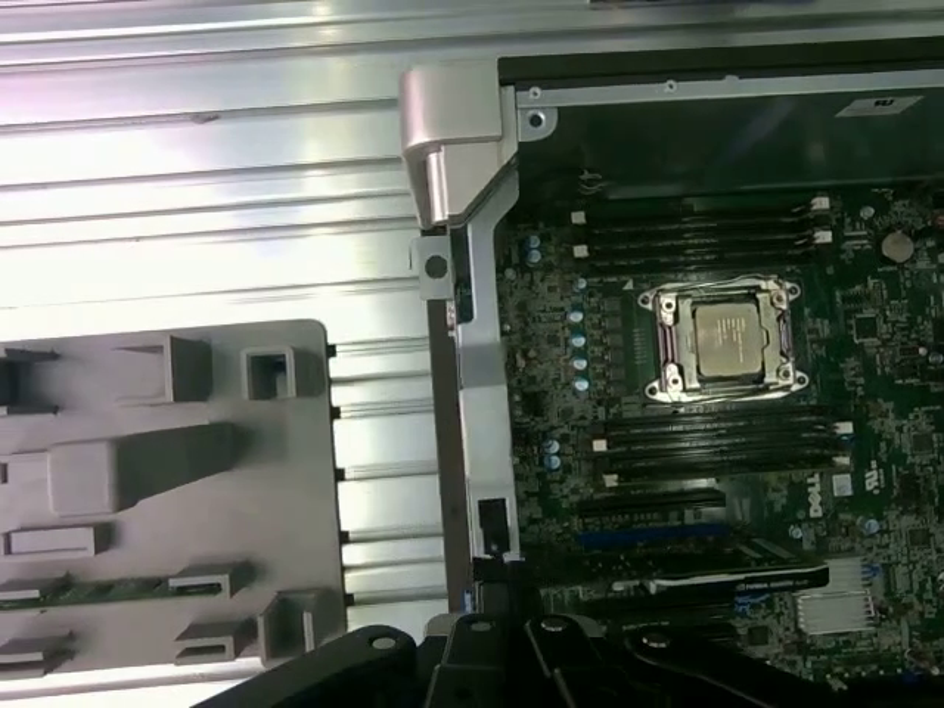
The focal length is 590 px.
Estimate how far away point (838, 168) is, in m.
0.336
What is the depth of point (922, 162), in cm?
33.2
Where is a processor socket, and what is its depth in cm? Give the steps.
Location: (726, 339)
Edges: (659, 344), (790, 335)
Apparent span = sqrt((790 - 659)^2 + (344 - 335)^2) = 131 px
True span ≈ 8.2 cm
Depth = focal length * true span / apparent span = 590 * 8.2 / 131 = 36.9 cm
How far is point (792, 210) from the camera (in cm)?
36.1
